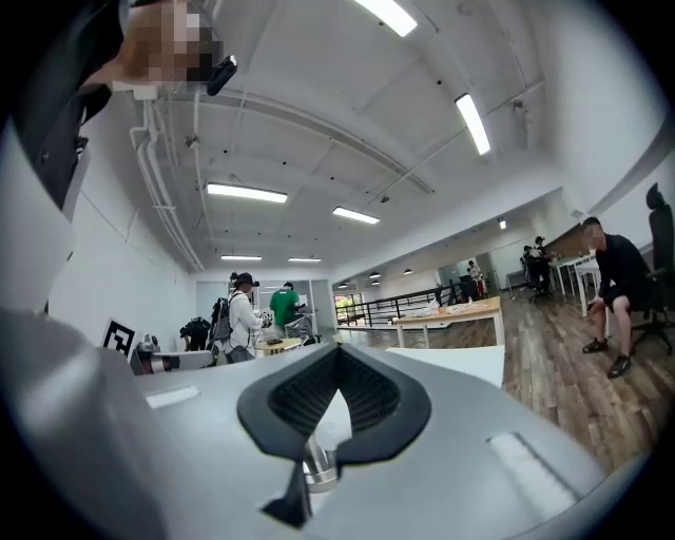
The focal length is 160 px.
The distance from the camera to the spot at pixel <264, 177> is 2.74 m.
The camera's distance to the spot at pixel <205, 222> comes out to 3.50 m.
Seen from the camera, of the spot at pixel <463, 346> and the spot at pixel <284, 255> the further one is the spot at pixel <284, 255>.
